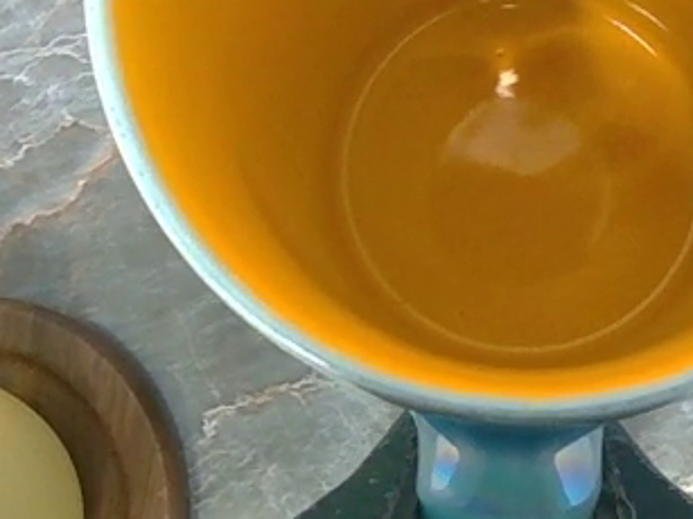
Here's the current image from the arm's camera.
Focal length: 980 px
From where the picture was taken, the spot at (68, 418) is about 21.4 centimetres away.
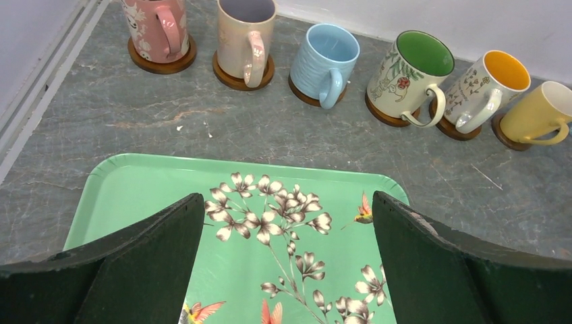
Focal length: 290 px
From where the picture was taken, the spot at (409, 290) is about 10.3 centimetres away.
